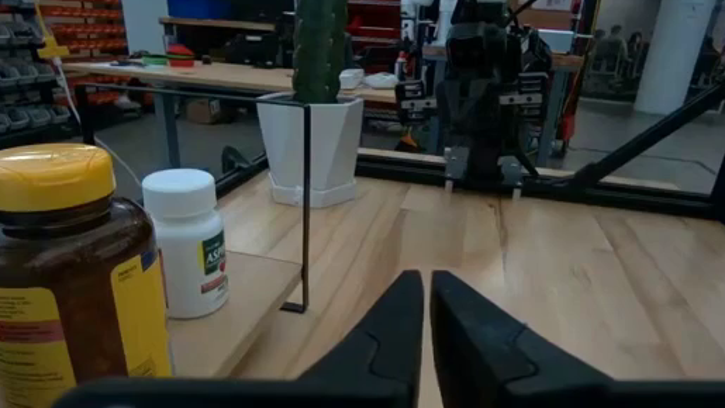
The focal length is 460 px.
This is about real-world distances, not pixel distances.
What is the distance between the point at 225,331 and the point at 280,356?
0.060 metres

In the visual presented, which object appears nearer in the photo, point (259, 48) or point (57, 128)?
point (259, 48)

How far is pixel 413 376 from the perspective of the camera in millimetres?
63

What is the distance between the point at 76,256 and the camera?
0.185 metres

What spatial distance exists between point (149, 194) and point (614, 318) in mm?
401

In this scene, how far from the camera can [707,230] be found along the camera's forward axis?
0.615m

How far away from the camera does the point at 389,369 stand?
0.061 meters

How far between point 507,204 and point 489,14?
26.8 cm

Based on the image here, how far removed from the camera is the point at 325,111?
1.944ft

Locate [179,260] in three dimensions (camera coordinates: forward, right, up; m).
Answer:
(0.300, -0.118, -0.037)

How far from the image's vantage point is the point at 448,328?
0.289 ft

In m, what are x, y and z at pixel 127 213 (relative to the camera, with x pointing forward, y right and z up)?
(0.213, -0.106, -0.004)

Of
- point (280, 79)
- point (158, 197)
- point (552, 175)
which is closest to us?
point (158, 197)

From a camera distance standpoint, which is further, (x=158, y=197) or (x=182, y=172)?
(x=182, y=172)

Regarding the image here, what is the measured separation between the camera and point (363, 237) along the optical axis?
54.7 cm

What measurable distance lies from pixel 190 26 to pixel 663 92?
14.647ft

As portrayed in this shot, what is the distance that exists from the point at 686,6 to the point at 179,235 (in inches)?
214.61

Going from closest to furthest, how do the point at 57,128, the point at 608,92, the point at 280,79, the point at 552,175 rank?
the point at 552,175 → the point at 280,79 → the point at 57,128 → the point at 608,92

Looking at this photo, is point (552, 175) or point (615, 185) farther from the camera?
point (552, 175)

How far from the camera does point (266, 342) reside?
14.26 inches

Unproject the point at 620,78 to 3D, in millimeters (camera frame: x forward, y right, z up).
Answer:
(4707, 2751, 1347)

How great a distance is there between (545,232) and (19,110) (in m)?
4.926

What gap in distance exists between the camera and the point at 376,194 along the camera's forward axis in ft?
2.269
